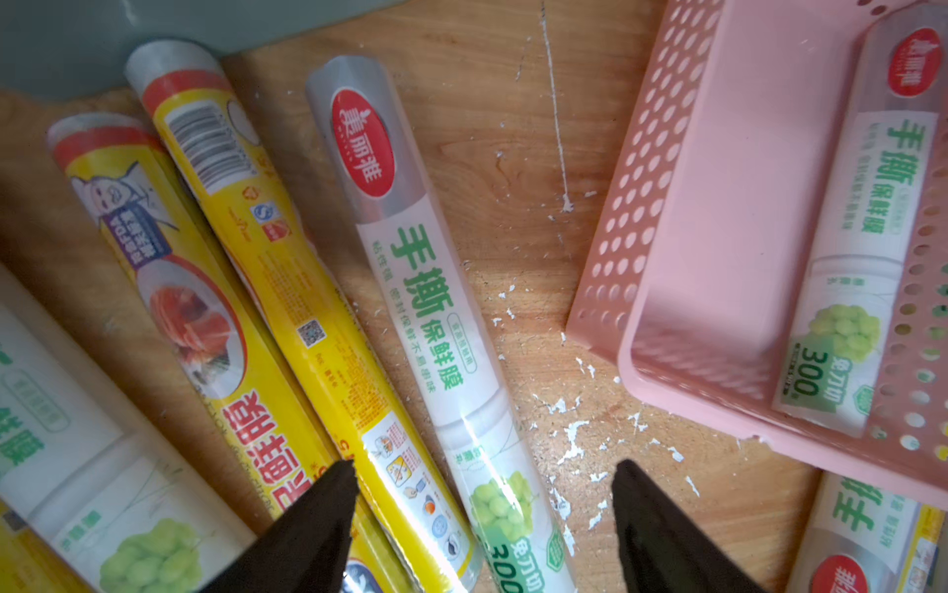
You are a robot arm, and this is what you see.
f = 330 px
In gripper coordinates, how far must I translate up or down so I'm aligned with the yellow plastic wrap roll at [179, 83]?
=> up: 3.9in
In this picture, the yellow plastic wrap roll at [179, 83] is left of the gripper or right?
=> left
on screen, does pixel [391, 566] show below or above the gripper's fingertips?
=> below
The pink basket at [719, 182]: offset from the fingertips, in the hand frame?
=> right: 7.2in, then up: 1.6in, then forward: 7.8in
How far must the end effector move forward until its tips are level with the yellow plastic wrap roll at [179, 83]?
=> 5.1in
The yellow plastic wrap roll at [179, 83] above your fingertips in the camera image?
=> yes
